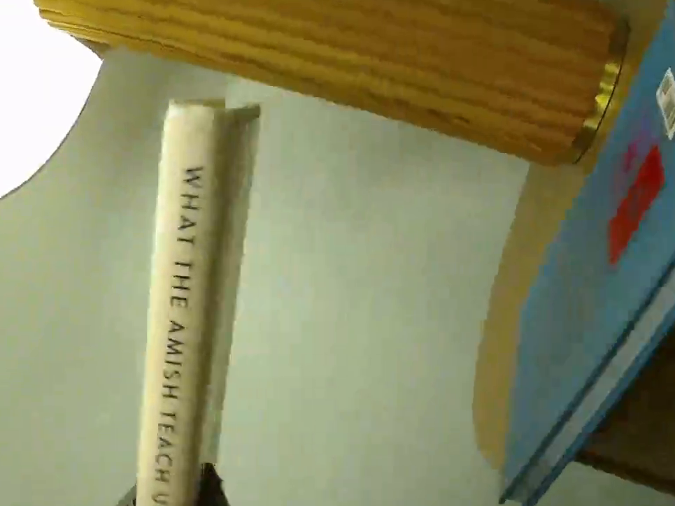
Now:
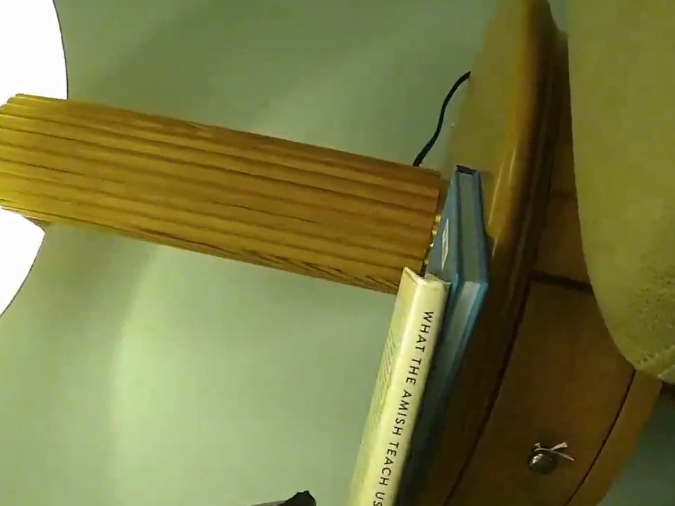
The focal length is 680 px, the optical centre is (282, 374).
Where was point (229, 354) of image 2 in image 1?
[306, 225]
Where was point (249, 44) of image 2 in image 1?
out of view
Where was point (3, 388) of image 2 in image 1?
[49, 248]
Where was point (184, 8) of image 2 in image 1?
out of view
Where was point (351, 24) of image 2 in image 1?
out of view
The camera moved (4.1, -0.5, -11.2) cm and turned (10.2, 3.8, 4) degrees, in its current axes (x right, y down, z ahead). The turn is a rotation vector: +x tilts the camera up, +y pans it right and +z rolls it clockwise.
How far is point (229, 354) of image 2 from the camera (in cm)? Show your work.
In image 1: (306, 225)
Lens distortion: small
Without the rotation = (306, 225) rotated by (-10.2, -3.8, -4) degrees = (255, 349)
Parallax in x = 255 - 229 = 26 px
Pixels from centre = 255 - 282 = -27 px
Depth = (focal length · move right - pixels from centre · move ahead) / parallax = (680 · 4.1 - (-27) · (-11.2)) / 26 = (2788 - 302.4) / 26 = 2485.6 / 26 = 95.6 cm
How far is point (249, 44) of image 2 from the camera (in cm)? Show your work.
In image 1: out of view, so can't triangulate
Depth ≈ 113.2 cm
